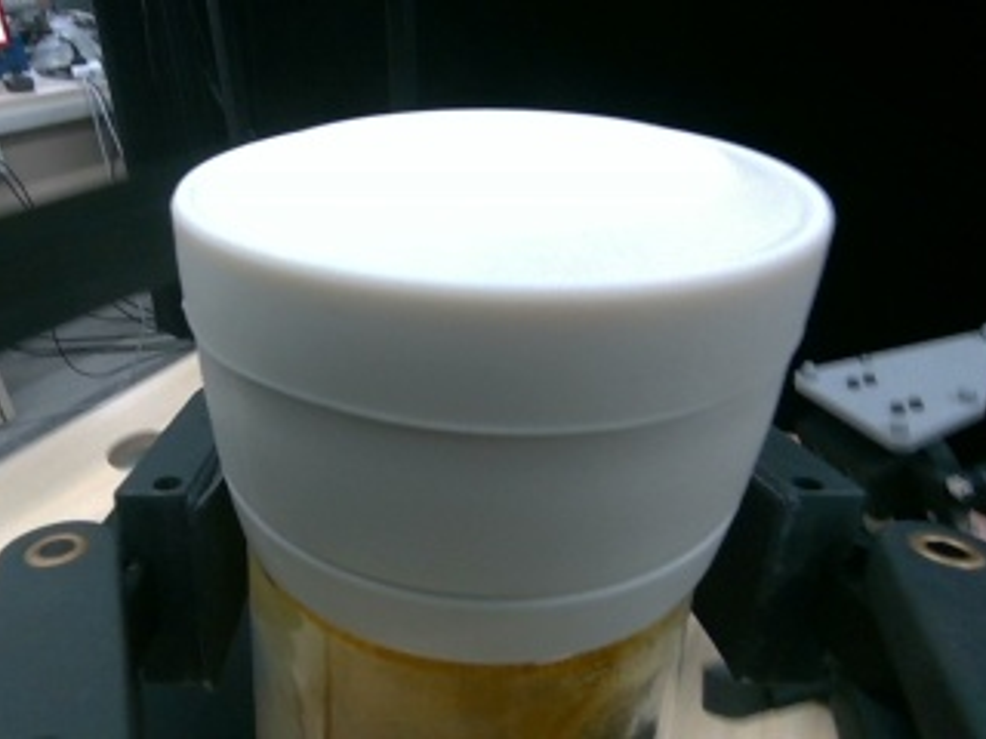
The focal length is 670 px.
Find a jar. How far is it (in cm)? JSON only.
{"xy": [500, 417], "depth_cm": 5.1}
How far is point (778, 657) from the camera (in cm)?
7.9
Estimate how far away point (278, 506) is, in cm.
6.4
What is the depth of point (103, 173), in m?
1.699
